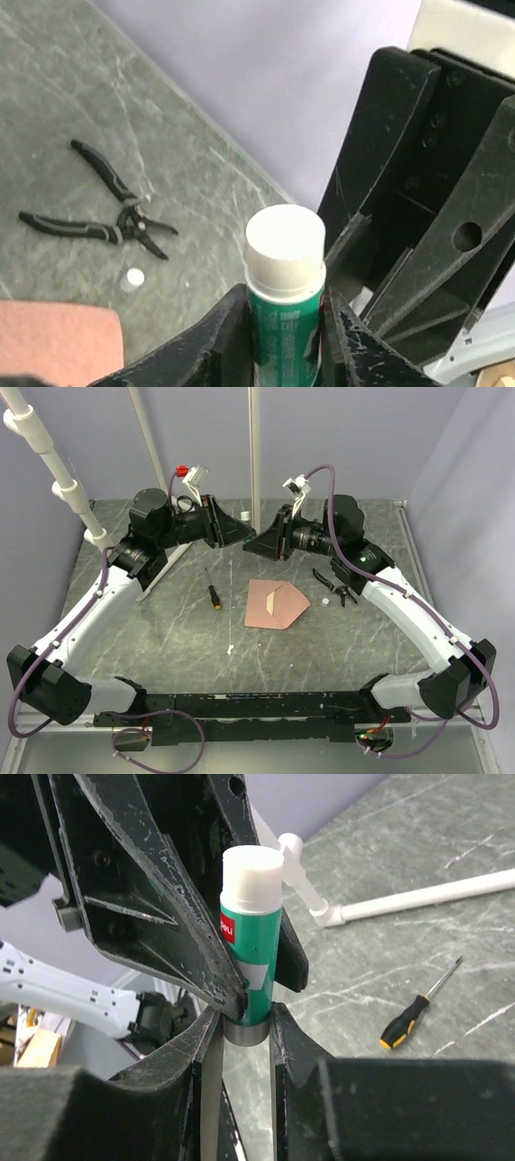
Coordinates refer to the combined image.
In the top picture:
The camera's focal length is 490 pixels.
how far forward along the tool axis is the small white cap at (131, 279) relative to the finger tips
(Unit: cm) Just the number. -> 21.5
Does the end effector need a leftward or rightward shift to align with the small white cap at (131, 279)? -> left
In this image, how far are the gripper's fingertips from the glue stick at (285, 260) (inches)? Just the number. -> 1.8
